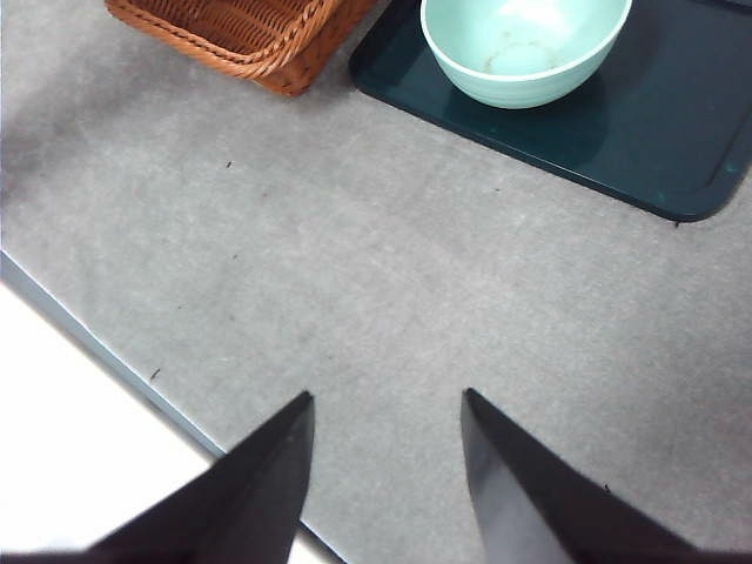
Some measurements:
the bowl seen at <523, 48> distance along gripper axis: 0.29 meters
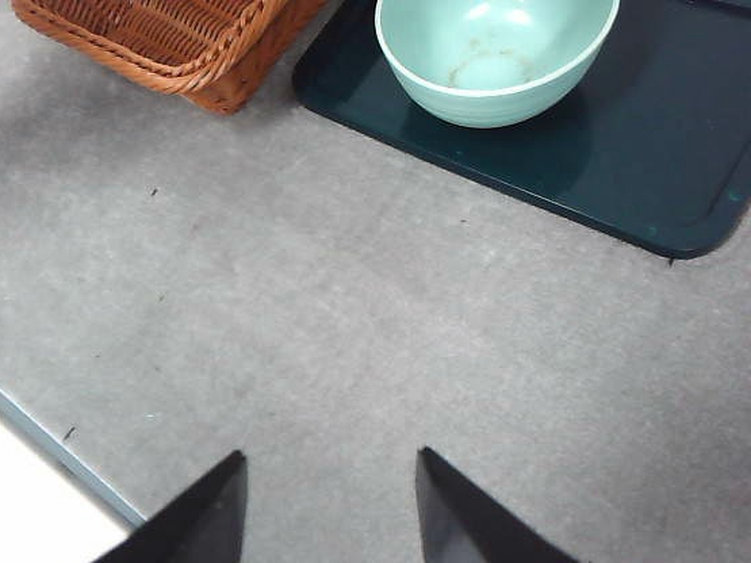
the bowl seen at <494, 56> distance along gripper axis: 0.29 meters
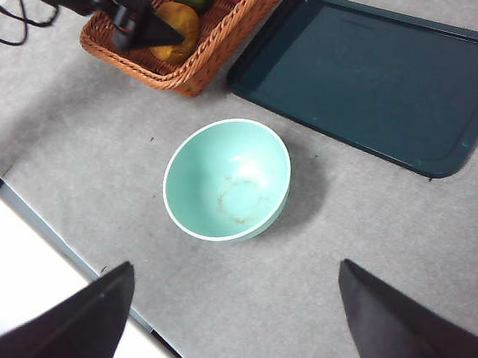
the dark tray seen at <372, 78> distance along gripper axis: 0.30 meters
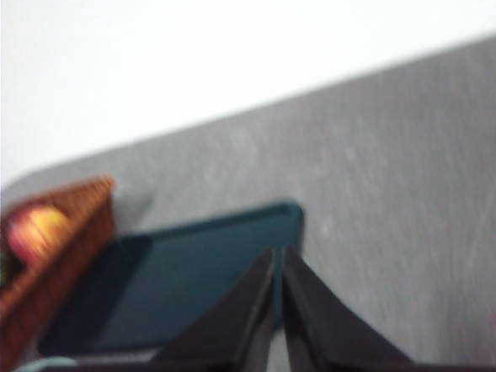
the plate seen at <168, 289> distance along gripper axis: 0.20 meters
